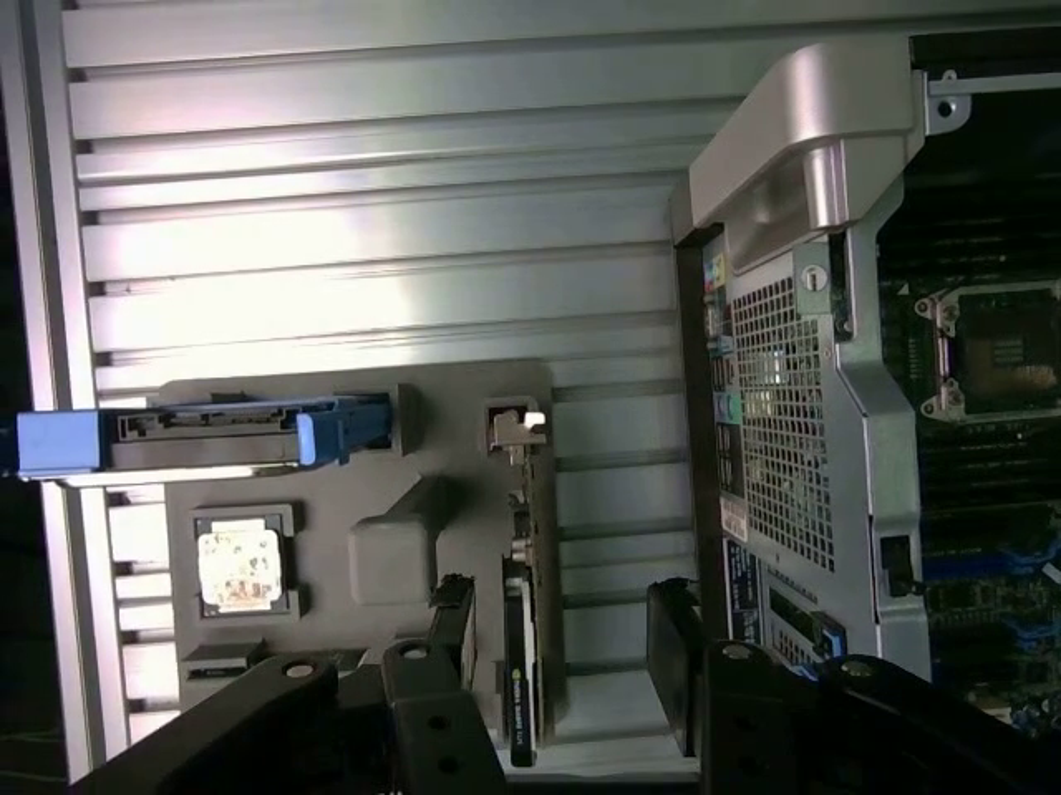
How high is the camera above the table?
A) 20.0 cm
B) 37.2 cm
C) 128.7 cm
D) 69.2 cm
B

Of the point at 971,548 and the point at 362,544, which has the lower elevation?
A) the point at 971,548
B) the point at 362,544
A

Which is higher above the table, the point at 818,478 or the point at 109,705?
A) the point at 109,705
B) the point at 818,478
B

